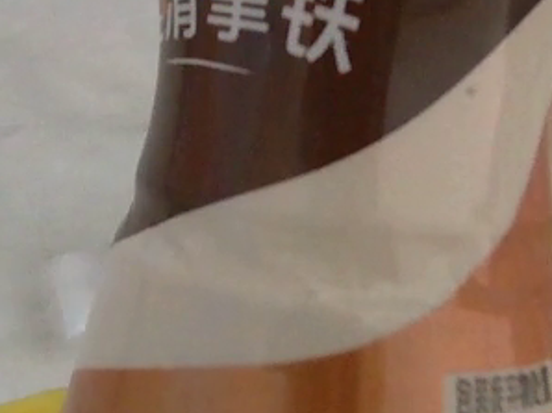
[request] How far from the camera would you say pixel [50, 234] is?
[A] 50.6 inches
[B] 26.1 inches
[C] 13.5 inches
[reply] C
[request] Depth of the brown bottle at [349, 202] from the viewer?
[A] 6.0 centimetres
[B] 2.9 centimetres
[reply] A
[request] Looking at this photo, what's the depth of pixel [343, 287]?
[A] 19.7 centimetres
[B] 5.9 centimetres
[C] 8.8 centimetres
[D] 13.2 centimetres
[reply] B
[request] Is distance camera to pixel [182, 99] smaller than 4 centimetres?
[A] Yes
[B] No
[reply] B
